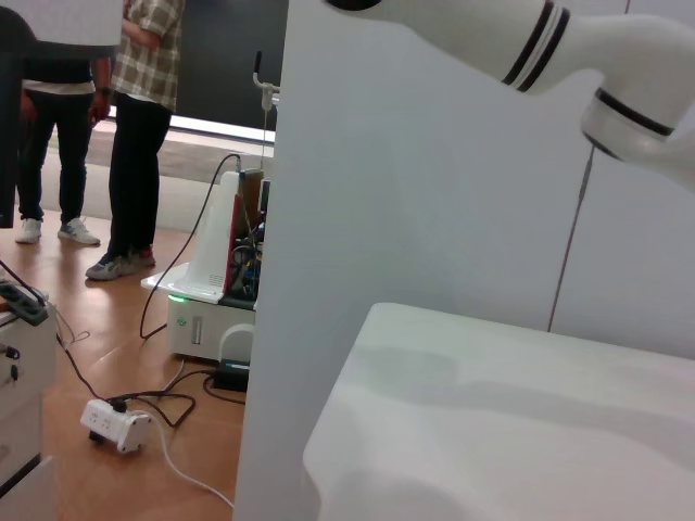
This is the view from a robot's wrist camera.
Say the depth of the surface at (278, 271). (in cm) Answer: That's 84.4 cm.
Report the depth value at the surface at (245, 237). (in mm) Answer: It's 2145 mm away.
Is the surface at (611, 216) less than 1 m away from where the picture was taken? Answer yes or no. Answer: Yes
